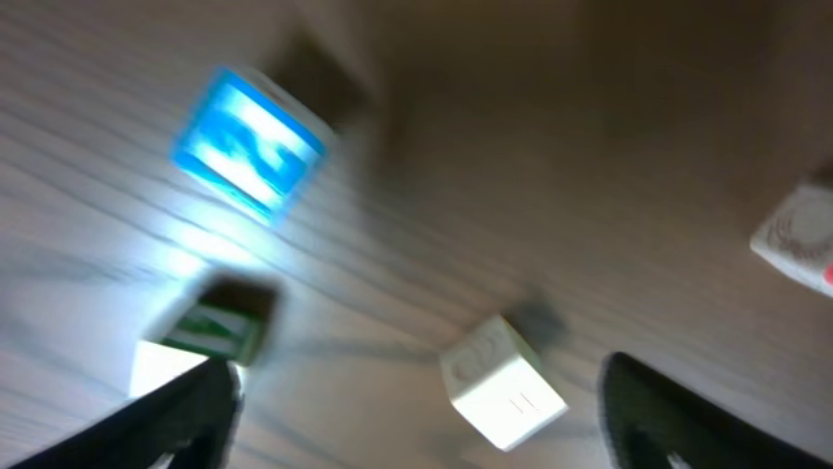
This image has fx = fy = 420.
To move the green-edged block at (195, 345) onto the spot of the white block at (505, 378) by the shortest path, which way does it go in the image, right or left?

right

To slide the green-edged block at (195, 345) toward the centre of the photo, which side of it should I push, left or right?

left

